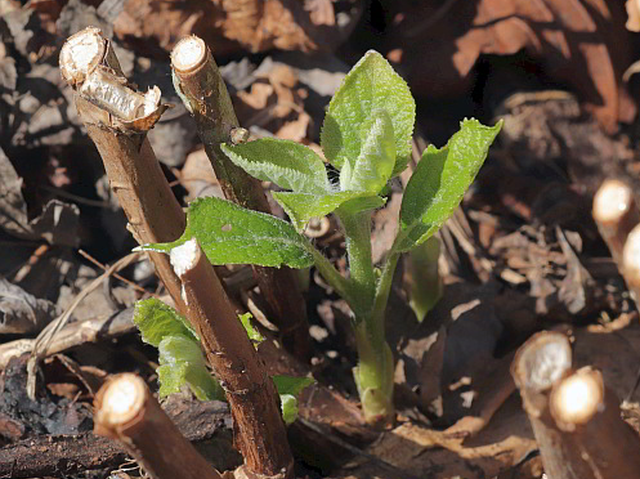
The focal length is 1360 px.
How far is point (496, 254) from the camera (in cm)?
46.6
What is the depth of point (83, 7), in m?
0.46
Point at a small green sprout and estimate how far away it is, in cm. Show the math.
Position in the image: (353, 204)
Opposite edges: (363, 410), (404, 83)
Apparent span = sqrt((404 - 363)**2 + (410 - 83)**2) = 330 px
Actual span ~ 8.5 cm
Depth = focal length * actual span / apparent span = 1360 * 8.5 / 330 = 35.0 cm
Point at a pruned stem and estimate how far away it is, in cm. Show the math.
Position in the image: (233, 178)
Opposite edges: (182, 39), (303, 356)
Apparent span = sqrt((303 - 182)**2 + (356 - 39)**2) = 339 px
Actual span ~ 8.7 cm
Depth = focal length * actual span / apparent span = 1360 * 8.7 / 339 = 34.9 cm
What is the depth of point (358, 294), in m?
0.37
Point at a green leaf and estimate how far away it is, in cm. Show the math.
Position in the image: (240, 236)
Opposite edges: (146, 245), (309, 251)
Apparent span = sqrt((309 - 146)**2 + (251 - 245)**2) = 163 px
Actual span ~ 4.1 cm
Depth = focal length * actual span / apparent span = 1360 * 4.1 / 163 = 34.2 cm
